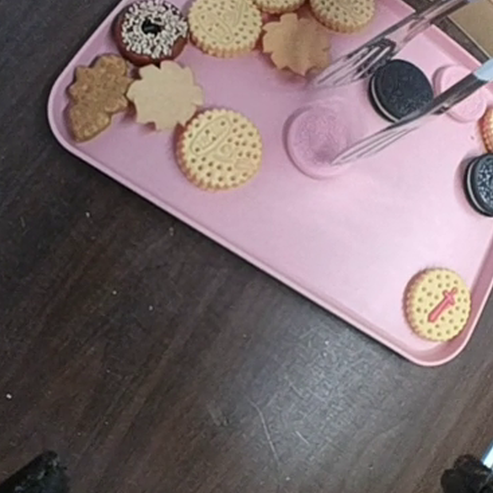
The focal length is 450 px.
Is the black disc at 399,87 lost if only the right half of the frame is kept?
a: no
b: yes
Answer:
a
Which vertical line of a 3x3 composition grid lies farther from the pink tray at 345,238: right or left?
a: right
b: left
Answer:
b
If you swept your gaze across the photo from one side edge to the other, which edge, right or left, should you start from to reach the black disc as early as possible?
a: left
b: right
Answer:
b
